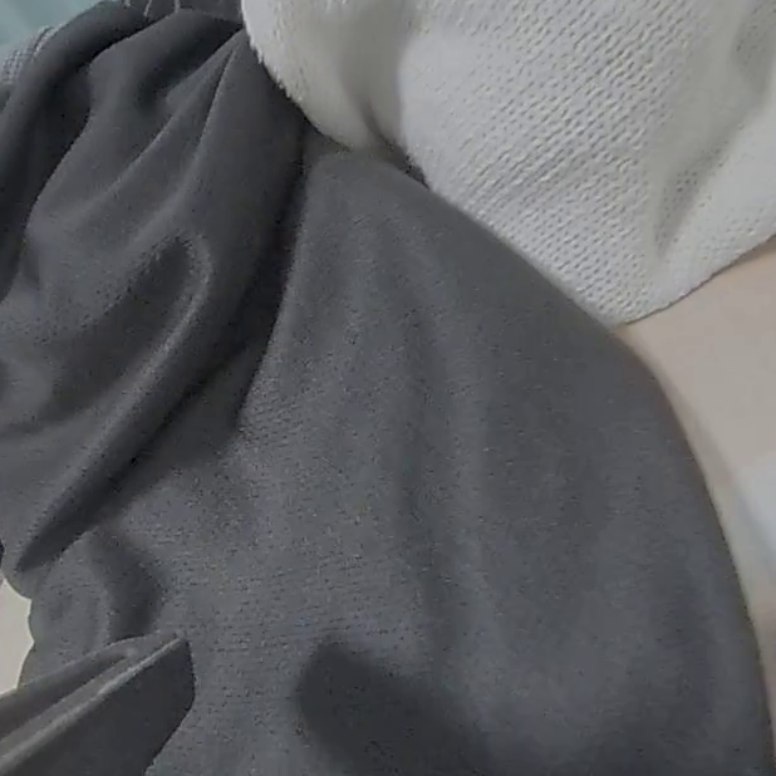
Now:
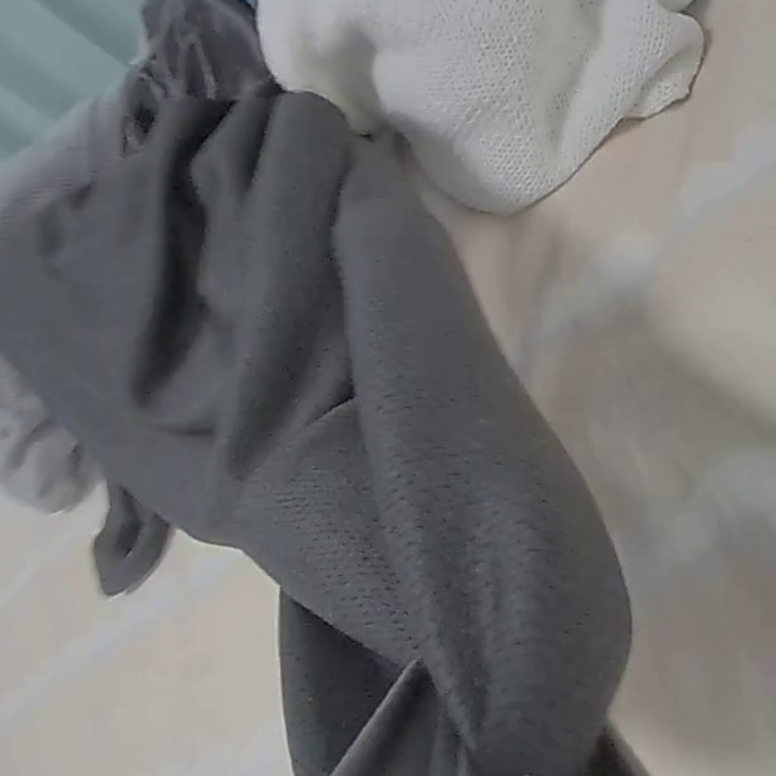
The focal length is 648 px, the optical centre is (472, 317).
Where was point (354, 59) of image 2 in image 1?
[378, 32]
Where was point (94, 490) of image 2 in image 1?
out of view
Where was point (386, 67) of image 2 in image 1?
[426, 56]
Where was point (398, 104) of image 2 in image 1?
[431, 124]
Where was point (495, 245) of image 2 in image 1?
hidden
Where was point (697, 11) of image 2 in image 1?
out of view
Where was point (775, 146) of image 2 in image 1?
out of view
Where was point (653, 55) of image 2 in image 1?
out of view
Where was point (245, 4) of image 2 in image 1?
out of view
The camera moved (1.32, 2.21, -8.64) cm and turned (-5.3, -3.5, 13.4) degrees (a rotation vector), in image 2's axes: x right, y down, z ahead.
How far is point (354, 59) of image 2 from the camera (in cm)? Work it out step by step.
In image 1: (378, 32)
Lens distortion: too large to triangulate
Estimated depth: about 20.3 cm
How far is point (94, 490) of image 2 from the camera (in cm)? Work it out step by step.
In image 1: out of view, so can't triangulate
Estimated depth: about 31.5 cm
